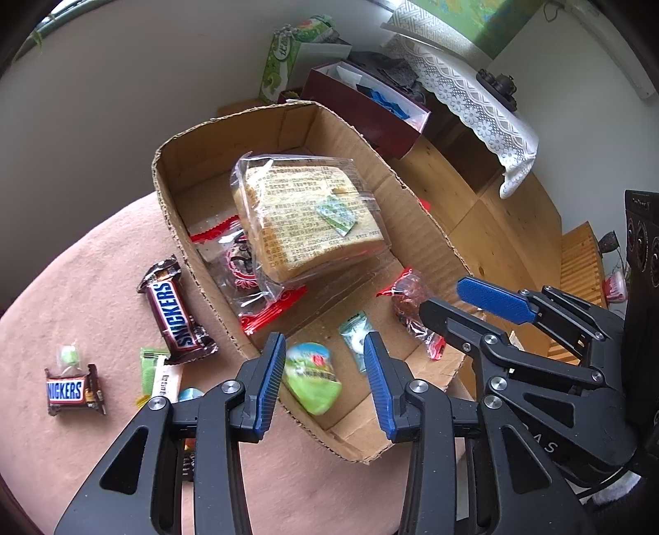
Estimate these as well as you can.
**Question:** What's the z-distance of the open cardboard box @ (x=194, y=264) from the camera (cm)? Digits only.
**Answer:** 13.7

**Question:** For the green-lidded cup snack @ (x=313, y=377) and the green candy packet @ (x=356, y=336), which is farther from the camera?
**Answer:** green candy packet

**Question:** Looking at this photo, is the wrapped bread loaf @ (x=305, y=222) or the surface at (x=273, y=138) farther from where the picture was taken?
**Answer:** surface at (x=273, y=138)

**Question:** Along the viewing direction, how far away is the surface at (x=252, y=180) (cm)? Digits only.
**Answer:** 15.0

**Question:** does the surface at (x=260, y=245) sit further than 8 cm away from the lens
**Answer:** yes

**Question:** I need the actual distance from the green-lidded cup snack @ (x=313, y=377) to the wrapped bread loaf @ (x=305, y=222), not the on-screen one. Report lengths in cm. Digits only.
**Answer:** 10.6

